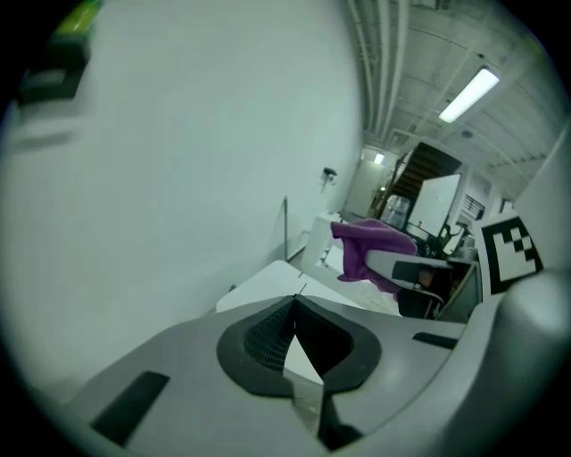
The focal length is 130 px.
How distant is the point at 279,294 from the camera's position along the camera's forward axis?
1.598ft

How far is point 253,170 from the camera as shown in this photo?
571 mm

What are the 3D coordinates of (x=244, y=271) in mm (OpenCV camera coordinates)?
(-301, 286, 848)

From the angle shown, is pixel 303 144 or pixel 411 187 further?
pixel 411 187

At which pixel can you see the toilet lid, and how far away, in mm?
(263,288), 489 mm

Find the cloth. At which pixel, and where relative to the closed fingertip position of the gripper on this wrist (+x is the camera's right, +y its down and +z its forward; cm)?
[365,248], offset (9.2, -2.6, 5.8)

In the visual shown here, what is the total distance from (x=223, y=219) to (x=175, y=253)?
0.766 ft

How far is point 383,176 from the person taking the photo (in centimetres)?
386.6

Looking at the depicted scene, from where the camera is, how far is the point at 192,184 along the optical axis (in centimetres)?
36.6

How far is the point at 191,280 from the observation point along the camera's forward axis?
492mm

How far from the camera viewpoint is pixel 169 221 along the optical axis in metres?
0.344

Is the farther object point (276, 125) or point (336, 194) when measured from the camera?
point (336, 194)

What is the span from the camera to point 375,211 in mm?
4227

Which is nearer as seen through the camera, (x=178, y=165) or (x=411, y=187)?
(x=178, y=165)

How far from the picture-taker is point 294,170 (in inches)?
34.50

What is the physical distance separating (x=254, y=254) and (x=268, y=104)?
830 millimetres

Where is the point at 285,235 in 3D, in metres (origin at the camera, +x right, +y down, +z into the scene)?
(-0.034, 0.049, 0.999)

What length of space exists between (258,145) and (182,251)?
1.708 feet

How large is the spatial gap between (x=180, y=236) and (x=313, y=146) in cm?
103.6
